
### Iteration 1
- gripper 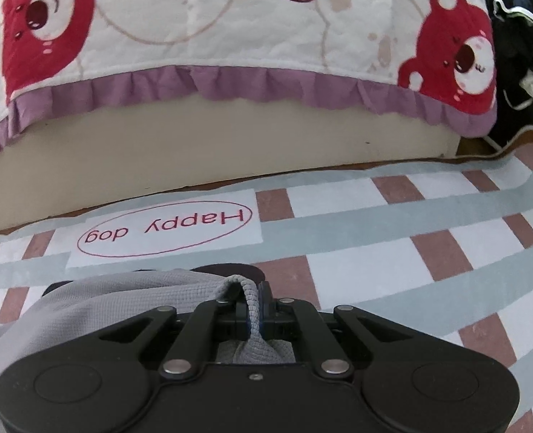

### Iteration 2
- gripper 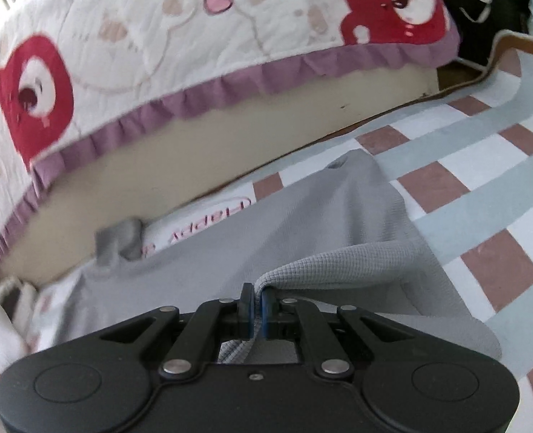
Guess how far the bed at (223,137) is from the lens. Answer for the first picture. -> Roughly 14.6 inches.
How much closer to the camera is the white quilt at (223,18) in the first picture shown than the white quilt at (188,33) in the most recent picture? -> 1.6 inches.
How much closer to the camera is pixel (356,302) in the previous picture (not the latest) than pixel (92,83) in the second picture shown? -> 2.3 inches.
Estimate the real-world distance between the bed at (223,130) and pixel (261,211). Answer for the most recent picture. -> Roughly 6.0 inches.
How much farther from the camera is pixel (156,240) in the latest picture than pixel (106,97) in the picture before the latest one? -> 6.1 inches.
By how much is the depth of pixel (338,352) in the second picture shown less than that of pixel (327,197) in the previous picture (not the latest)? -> 12.3 inches.
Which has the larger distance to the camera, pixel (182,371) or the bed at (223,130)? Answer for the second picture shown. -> The bed at (223,130).
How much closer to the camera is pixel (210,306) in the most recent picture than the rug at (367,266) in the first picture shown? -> 7.5 inches.
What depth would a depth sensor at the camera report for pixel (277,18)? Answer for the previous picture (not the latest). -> Roughly 10.0 inches.
